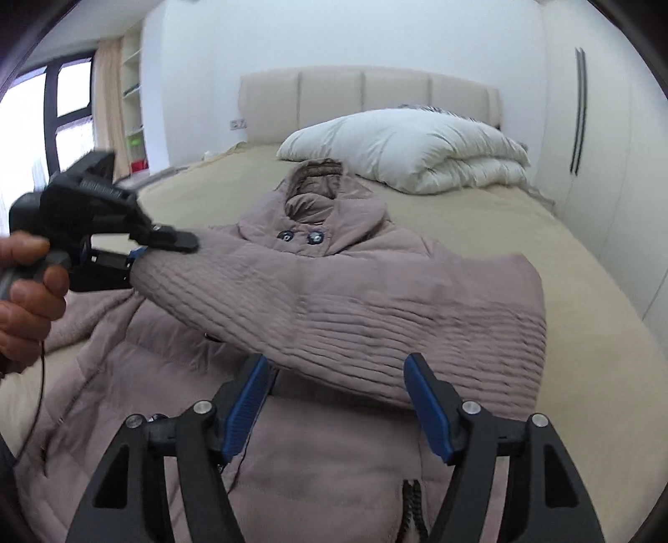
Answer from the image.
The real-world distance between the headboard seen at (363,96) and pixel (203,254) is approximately 176.2 cm.
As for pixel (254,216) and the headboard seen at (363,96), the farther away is the headboard seen at (363,96).
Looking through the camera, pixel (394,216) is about 52.6 cm away.
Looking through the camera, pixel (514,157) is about 82.1 cm away.
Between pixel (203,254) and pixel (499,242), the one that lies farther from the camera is pixel (499,242).
